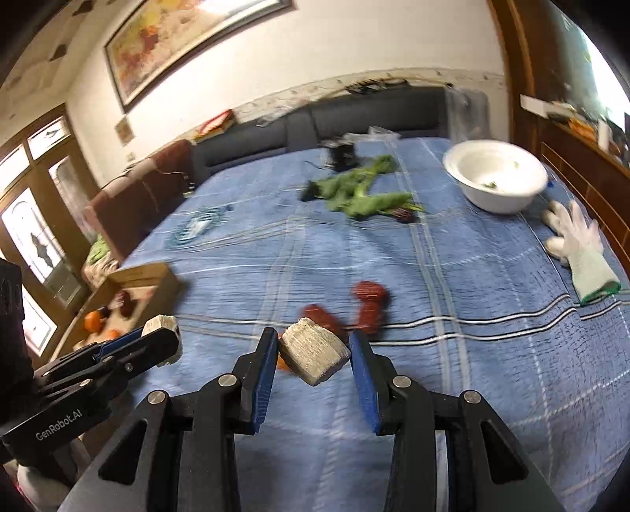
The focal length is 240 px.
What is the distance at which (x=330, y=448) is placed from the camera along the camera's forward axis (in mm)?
124

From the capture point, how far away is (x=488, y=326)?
149mm

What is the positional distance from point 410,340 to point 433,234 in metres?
0.133

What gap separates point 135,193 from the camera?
1.219m

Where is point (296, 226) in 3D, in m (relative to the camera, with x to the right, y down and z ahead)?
(-0.020, -0.060, 0.317)

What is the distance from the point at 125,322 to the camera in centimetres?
26.7

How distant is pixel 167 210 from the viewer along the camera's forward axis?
138.3cm

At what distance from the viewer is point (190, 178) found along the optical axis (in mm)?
1524

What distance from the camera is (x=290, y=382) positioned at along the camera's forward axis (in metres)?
0.167

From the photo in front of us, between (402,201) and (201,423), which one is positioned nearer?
(201,423)

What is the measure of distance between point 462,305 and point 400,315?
5.5cm

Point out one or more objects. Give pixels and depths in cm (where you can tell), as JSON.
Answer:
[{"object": "white glove", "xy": [579, 244]}, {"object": "box", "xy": [138, 275], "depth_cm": 31.0}]

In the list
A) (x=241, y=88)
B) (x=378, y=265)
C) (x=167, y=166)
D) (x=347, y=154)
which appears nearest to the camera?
(x=378, y=265)

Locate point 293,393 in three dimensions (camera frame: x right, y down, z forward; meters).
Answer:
(-0.013, 0.088, 0.160)

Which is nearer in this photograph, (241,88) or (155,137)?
(241,88)

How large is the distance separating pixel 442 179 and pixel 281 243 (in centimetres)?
26.5

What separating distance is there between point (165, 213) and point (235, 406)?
5.417ft

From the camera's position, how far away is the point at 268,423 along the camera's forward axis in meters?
0.146
